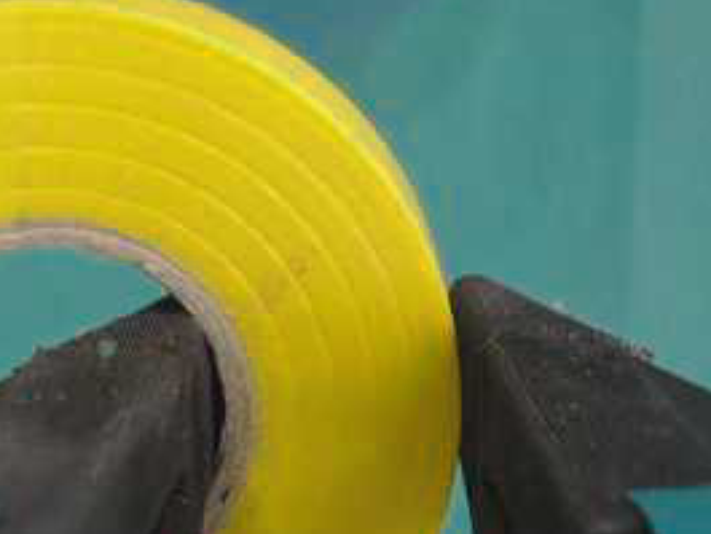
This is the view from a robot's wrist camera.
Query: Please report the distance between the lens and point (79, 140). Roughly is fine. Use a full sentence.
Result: The distance from the camera to point (79, 140) is 14 cm.
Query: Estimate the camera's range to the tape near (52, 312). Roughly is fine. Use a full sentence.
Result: In this image, the depth of the tape near (52, 312) is roughly 30 cm.
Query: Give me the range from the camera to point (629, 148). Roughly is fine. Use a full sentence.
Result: The z-distance from the camera to point (629, 148) is 31 cm.
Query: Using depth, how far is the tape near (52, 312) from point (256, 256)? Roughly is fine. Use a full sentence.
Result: The distance from the tape near (52, 312) to point (256, 256) is 17 cm.
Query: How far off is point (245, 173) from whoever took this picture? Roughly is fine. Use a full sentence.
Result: From the viewpoint of this photo, point (245, 173) is 14 cm away.
